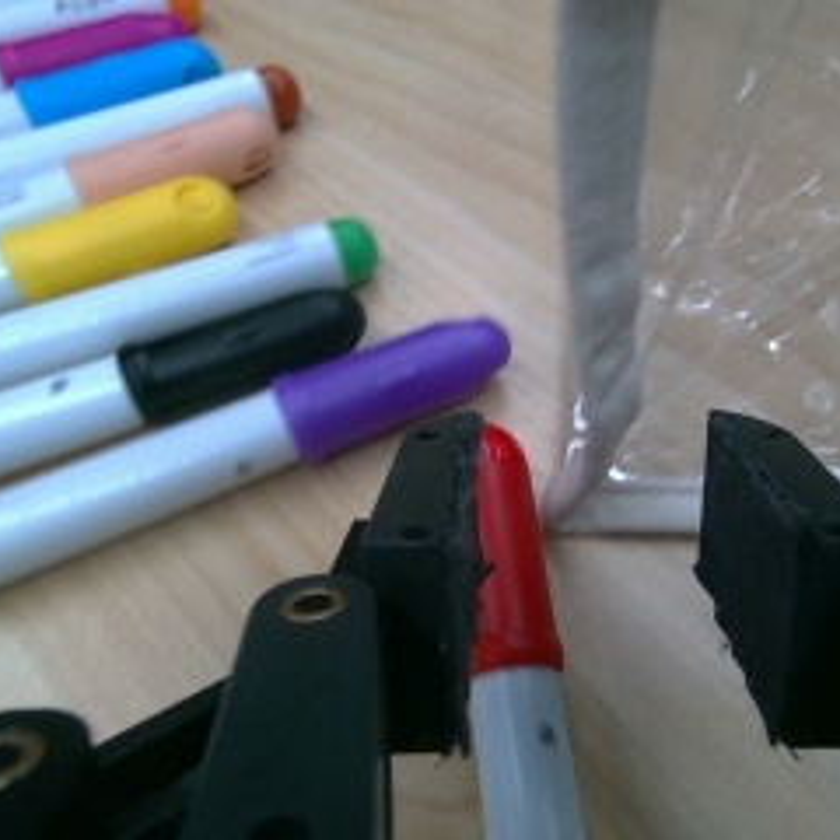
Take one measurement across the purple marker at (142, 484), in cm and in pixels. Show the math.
Actual size ≈ 1.4 cm
Edges: (126, 443), (156, 518)
Apparent size = √((156 - 126)² + (518 - 443)²) = 81 px
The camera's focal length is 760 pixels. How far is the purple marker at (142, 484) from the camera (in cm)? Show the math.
Depth = focal length · actual size / apparent size = 760 · 1.4 / 81 = 13.1 cm
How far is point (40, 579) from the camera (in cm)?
13.4
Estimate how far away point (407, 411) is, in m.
0.15
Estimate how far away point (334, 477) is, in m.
0.15
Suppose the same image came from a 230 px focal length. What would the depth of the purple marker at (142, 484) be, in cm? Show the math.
Depth = focal length · actual size / apparent size = 230 · 1.4 / 81 = 4.0 cm
